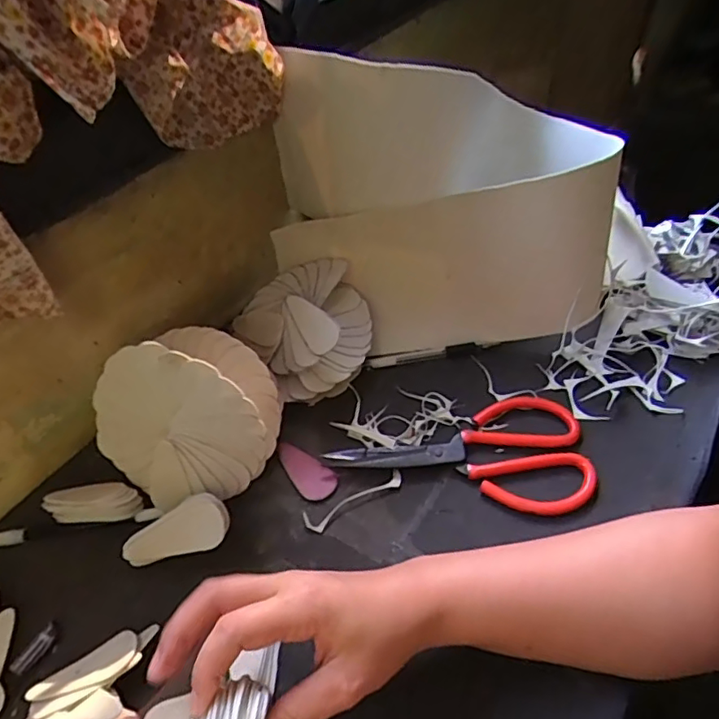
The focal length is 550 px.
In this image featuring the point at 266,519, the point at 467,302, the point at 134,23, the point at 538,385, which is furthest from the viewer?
the point at 467,302

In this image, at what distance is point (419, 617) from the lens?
29.5 cm

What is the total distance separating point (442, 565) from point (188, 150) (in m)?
0.392

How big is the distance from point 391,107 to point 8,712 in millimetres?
559

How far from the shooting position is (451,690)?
33.2cm

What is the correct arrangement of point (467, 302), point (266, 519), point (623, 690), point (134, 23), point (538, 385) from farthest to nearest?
point (467, 302)
point (538, 385)
point (266, 519)
point (134, 23)
point (623, 690)

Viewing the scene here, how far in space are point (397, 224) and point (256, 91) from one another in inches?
7.19

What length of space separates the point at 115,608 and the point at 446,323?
38.4 cm

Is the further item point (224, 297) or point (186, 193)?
point (224, 297)

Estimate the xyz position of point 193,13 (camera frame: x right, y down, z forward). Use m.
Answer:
(-0.130, -0.272, 0.434)

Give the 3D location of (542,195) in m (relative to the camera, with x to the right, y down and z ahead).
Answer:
(0.156, -0.139, 0.469)

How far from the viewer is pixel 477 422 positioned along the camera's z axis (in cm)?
46.5

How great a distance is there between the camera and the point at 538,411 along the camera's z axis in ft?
1.548

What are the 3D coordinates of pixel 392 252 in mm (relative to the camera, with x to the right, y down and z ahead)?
(32, -103, 532)

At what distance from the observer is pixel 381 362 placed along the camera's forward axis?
533 millimetres

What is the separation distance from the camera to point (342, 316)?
0.533 m

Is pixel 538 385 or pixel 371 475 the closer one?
pixel 371 475

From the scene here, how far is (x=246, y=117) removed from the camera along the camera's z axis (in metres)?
0.521

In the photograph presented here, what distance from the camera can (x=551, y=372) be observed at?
50.2cm

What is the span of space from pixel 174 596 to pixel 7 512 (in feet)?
0.570

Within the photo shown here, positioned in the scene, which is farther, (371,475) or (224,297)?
(224,297)

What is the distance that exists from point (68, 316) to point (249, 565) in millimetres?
247

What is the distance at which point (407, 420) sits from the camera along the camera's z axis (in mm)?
480
